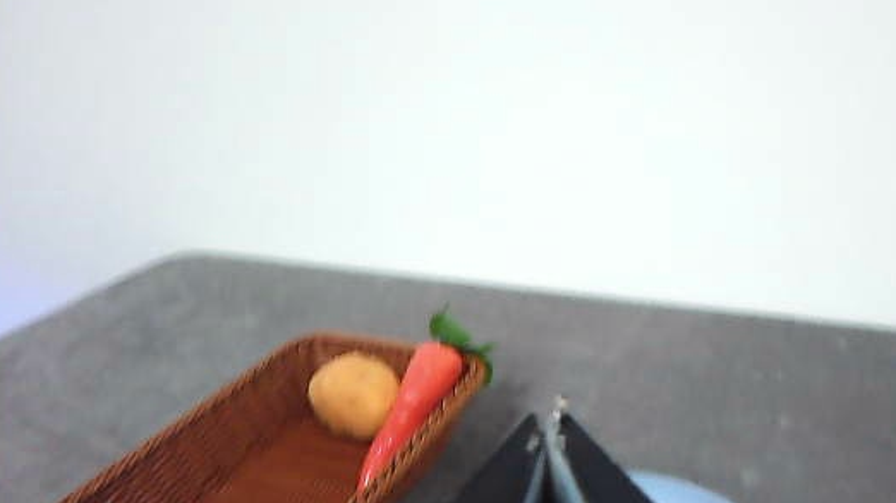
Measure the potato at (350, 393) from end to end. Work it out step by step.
True size: about 6.4 cm
Opposite edges: (333, 431), (367, 356)
Apparent size = sqrt((367 - 333)^2 + (431 - 356)^2) = 82 px
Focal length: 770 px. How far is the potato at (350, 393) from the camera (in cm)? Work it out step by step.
Depth = focal length * true size / apparent size = 770 * 6.4 / 82 = 60.1 cm
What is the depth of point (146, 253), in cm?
107.5
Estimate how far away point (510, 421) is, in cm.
65.5
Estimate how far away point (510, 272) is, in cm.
89.3
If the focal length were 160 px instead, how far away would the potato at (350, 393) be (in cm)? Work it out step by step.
Depth = focal length * true size / apparent size = 160 * 6.4 / 82 = 12.5 cm
